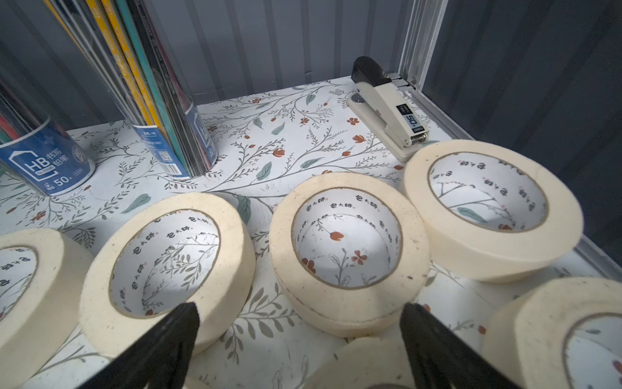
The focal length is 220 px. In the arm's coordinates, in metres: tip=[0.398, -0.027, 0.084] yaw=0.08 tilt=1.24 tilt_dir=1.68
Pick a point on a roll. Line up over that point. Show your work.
Roll: at (351, 252)
Going straight down, the gripper lands at: (312, 353)
Error right in the picture ≈ 0.036 m
Error up in the picture ≈ 0.068 m
Picture right, in the arm's axes = (cos(yaw), sin(yaw)) = (cos(0.08), sin(0.08)) = (0.997, 0.080)
Picture up, in the arm's axes = (-sin(yaw), cos(yaw)) = (-0.080, 0.997)
Move = error right · picture right + error up · picture up = 0.036 · (0.997, 0.080) + 0.068 · (-0.080, 0.997) = (0.030, 0.071) m
Goal = tip + move = (0.398, -0.027) + (0.030, 0.071) = (0.428, 0.044) m
Distance to move = √(0.030² + 0.071²) = 0.077 m
Lined up before moving (within 0.02 m)? 0.077 ≥ 0.02, so no
